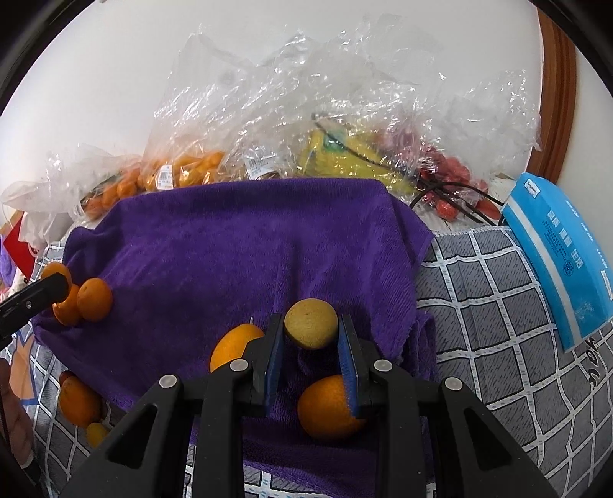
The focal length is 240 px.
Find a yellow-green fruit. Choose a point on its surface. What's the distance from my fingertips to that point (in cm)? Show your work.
Where the fingertips would meet: pixel (313, 326), depth: about 12.9 cm
Yellow-green fruit: pixel (311, 322), depth: about 10.9 cm
Forward = object depth - fingertip depth = 10.9 - 12.9 = -2.0 cm
Right of the fingertips: about -0.1 cm
Down from the fingertips: about -0.8 cm
Straight-line distance = sqrt(forward^2 + right^2 + down^2) = sqrt((-2.0)^2 + (-0.1)^2 + (-0.8)^2) = 2.2 cm
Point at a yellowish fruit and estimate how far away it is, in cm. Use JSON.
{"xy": [230, 348], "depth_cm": 10.7}
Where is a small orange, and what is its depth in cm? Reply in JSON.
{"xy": [324, 415], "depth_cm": 8.4}
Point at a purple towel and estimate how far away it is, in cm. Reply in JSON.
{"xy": [190, 263], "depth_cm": 18.8}
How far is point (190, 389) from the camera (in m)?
0.066
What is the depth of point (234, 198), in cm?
21.7
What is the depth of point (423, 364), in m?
0.087
